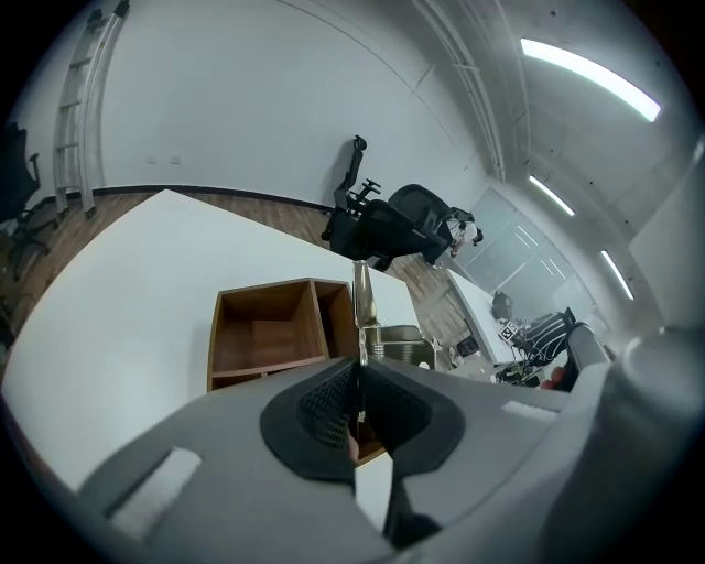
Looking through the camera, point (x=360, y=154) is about 4.4 m away.
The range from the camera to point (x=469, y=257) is 10.8 m.
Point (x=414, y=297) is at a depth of 4.5 m.
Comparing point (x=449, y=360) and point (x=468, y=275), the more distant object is point (x=468, y=275).
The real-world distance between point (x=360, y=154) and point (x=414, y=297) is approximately 4.6 m.
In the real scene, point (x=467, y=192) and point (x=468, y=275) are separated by 5.9 m, point to point.
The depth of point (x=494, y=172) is 8.5 m.
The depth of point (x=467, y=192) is 9.1 m.
